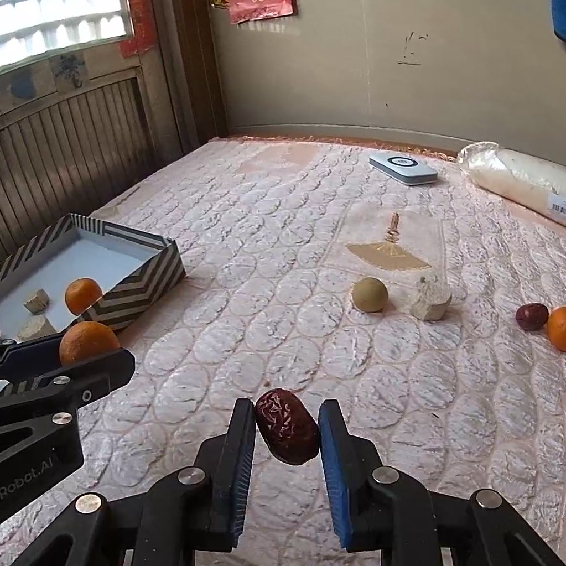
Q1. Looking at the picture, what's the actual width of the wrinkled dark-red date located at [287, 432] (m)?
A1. 0.018 m.

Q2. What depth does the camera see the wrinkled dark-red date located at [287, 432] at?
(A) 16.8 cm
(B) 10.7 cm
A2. (B)

